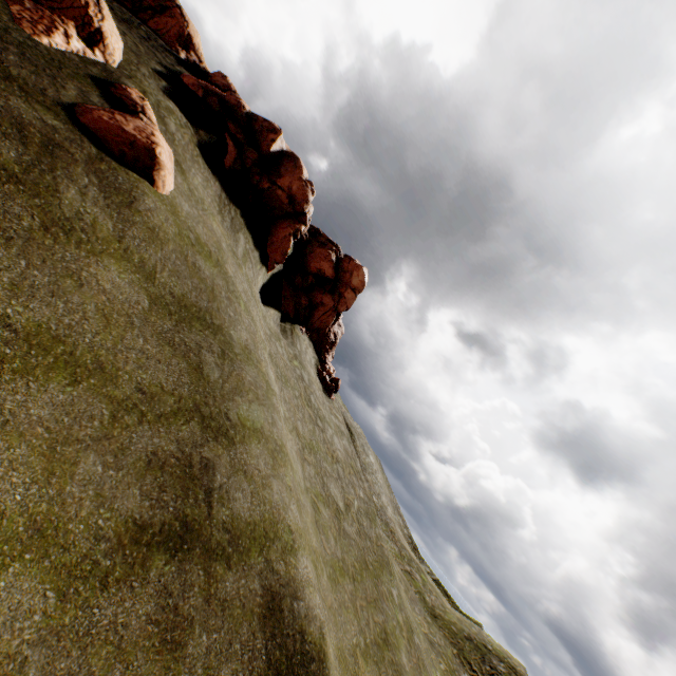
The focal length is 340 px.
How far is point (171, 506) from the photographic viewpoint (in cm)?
802

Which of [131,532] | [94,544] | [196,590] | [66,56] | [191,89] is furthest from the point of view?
[191,89]

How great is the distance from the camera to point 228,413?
36.7ft

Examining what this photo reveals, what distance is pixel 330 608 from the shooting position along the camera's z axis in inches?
511

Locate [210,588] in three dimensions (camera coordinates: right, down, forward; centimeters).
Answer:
(-298, 587, 791)

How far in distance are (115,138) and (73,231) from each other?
13.6 ft

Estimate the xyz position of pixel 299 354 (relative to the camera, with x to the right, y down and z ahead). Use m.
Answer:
(-2.96, 1.26, 25.95)

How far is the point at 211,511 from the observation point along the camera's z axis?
8781mm

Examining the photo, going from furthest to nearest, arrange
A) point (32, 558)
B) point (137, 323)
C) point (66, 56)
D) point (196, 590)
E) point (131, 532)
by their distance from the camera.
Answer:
point (66, 56), point (137, 323), point (196, 590), point (131, 532), point (32, 558)

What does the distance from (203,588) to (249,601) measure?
1.56 metres

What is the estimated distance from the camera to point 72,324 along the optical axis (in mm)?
7555

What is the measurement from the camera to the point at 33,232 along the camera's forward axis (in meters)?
7.34

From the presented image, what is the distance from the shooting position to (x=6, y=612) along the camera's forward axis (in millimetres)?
4973

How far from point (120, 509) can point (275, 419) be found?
283 inches

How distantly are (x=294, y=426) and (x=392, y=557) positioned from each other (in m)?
25.3

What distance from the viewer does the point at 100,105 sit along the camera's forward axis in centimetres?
1115

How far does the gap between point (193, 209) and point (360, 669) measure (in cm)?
1999

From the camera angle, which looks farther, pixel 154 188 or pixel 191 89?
pixel 191 89

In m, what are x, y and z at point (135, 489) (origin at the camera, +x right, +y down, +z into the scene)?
(-4.54, 3.40, 7.58)

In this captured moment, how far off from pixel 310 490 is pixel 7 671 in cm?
1344

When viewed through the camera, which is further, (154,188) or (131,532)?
(154,188)

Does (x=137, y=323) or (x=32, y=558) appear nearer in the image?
(x=32, y=558)

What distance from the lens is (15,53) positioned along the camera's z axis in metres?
9.40
